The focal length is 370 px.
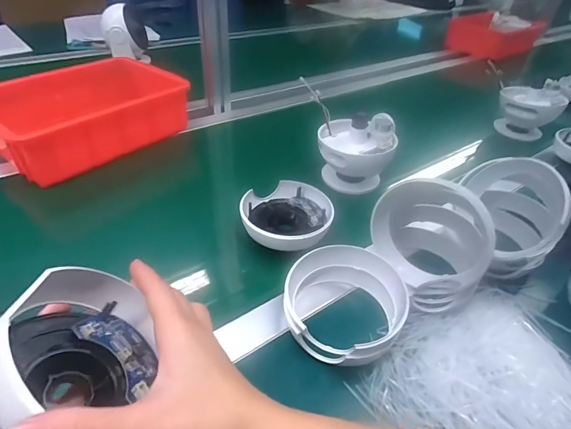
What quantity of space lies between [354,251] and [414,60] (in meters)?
1.133

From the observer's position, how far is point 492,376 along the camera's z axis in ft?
1.117

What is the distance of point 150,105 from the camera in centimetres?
59.2

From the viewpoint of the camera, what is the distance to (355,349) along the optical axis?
326 millimetres

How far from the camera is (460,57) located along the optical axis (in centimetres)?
119.3

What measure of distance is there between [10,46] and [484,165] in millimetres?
1161

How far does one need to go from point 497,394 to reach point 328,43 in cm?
184.3

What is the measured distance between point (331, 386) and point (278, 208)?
0.785 feet

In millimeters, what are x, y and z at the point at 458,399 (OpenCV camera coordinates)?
(151, 161, 324)

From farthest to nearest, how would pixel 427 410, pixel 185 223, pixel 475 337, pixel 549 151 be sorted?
pixel 185 223, pixel 549 151, pixel 475 337, pixel 427 410

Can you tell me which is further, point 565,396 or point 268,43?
point 268,43

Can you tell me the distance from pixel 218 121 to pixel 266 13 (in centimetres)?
146.2

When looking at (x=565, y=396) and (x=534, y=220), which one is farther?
(x=534, y=220)

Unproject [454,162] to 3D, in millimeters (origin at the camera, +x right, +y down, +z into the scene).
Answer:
(408, -125, 897)

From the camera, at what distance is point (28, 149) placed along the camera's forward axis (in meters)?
0.490

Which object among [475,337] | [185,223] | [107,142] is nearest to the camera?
[475,337]

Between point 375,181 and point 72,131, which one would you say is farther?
point 375,181

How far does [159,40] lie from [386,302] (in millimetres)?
1053

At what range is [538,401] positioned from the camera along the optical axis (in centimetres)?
32.2

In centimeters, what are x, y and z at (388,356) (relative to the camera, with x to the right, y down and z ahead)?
(10.0, 13.8, 35.9)

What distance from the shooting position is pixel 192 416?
0.544ft

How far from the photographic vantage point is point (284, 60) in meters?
1.954

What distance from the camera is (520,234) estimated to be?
49.6cm
